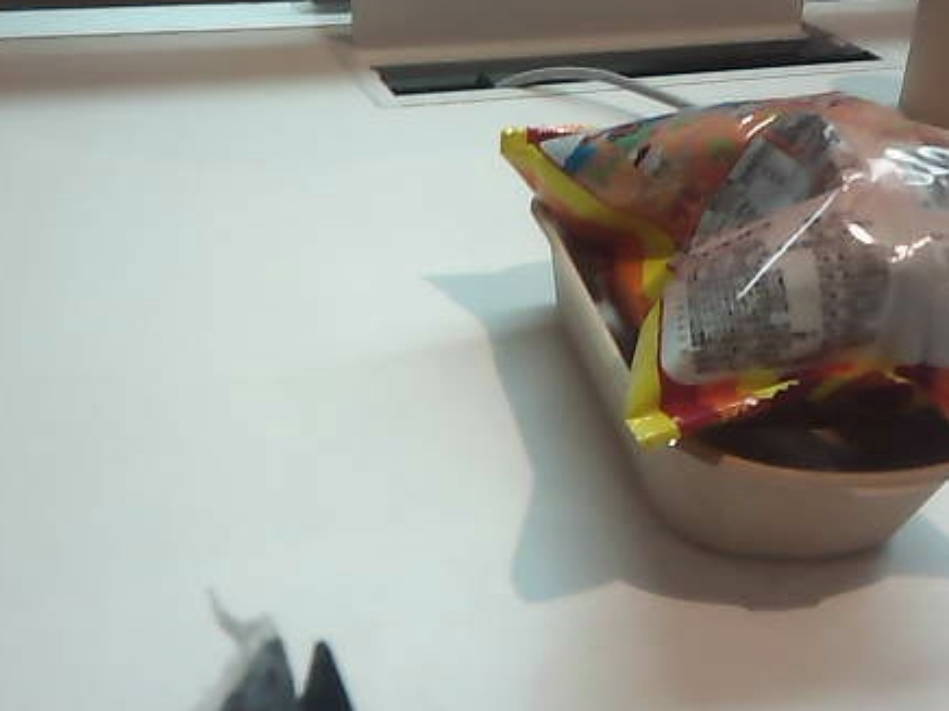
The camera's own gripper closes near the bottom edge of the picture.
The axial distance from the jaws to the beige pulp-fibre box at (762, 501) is 0.15 metres.
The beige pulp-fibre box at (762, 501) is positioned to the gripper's right.
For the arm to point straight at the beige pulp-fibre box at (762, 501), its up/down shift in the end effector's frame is 0.11 metres down.
